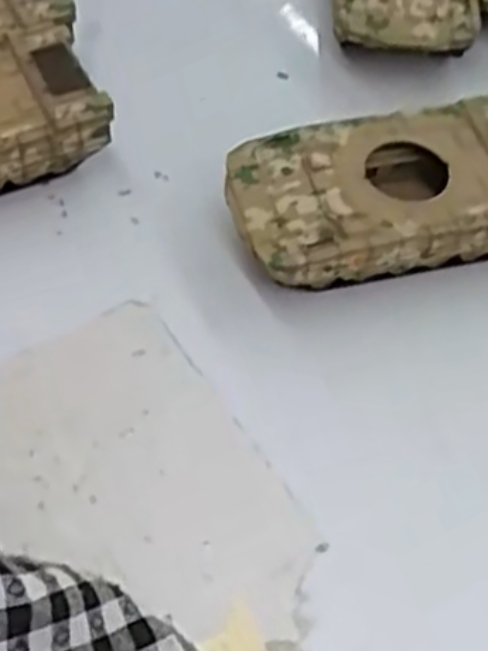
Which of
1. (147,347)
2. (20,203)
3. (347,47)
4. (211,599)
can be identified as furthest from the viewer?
(347,47)

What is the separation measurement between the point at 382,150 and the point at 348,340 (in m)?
0.060

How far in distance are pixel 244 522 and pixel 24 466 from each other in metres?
0.057

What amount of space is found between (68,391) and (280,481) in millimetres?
61

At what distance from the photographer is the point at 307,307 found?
0.290 metres

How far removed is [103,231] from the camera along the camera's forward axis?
30.1cm

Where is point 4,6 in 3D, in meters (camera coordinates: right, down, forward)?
(-0.079, -0.106, 0.323)

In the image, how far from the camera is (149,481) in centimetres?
25.6

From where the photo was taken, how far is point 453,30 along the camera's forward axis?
33.7 centimetres

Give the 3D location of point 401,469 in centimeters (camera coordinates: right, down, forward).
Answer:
(4.0, 3.6, 25.9)

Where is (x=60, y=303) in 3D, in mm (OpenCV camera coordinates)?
(-52, -6, 285)

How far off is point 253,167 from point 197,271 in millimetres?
35

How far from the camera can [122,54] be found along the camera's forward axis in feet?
2.404

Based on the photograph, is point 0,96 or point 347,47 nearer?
point 0,96

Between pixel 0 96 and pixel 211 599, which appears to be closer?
pixel 211 599

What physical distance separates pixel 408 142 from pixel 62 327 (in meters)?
0.117

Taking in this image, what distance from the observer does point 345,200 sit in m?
0.284

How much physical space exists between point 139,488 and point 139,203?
0.097 metres

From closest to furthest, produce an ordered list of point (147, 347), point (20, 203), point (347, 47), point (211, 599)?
point (211, 599) → point (147, 347) → point (20, 203) → point (347, 47)

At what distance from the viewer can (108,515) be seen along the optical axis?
0.825 ft

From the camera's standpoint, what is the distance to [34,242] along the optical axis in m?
0.297

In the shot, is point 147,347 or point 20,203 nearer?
point 147,347

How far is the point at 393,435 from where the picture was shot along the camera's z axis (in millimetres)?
264
